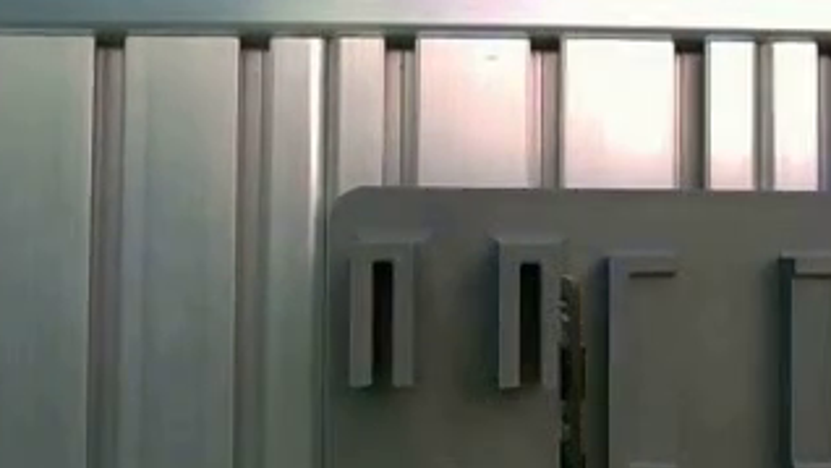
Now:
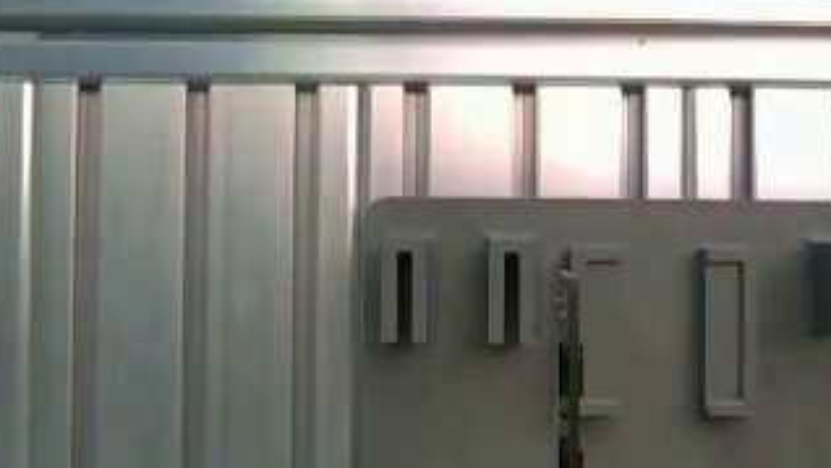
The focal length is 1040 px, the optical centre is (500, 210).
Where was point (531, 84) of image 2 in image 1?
[555, 38]
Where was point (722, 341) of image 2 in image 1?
[814, 383]
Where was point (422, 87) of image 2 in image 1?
[408, 41]
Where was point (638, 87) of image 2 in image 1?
[697, 42]
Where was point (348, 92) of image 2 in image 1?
[310, 48]
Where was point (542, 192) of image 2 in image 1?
[569, 181]
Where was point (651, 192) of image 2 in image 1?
[715, 181]
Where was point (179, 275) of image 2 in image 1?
[82, 293]
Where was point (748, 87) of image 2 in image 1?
out of view
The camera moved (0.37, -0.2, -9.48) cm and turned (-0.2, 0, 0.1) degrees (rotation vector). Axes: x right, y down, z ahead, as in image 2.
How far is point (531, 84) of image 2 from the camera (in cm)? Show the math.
Same point in image 1: (555, 38)
Lens distortion: small
Without the rotation = (555, 38) rotated by (0.2, 0, -0.1) degrees = (555, 34)
Parallax in y = 34 − 84 = -50 px
Pixels from centre = 34 − 210 = -176 px
Depth = (focal length × move down − pixels from centre × move ahead) / parallax = (1040 × (-0.2) − (-176) × (-9.48)) / (-50) = (-208 − 1668.48) / (-50) = -1876.48 / (-50) = 37.5 cm
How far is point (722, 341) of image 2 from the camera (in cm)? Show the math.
Same point in image 1: (814, 383)
Lens distortion: small
Without the rotation = (814, 383) rotated by (0.2, 0, -0.1) degrees = (814, 379)
Parallax in x = 814 − 722 = 92 px
Pixels from centre = 814 − 500 = 314 px
Depth = (focal length × move right − pixels from centre × move ahead) / parallax = (1040 × 0.37 − 314 × (-9.48)) / 92 = (384.8 − (-2976.72)) / 92 = 3361.52 / 92 = 36.5 cm
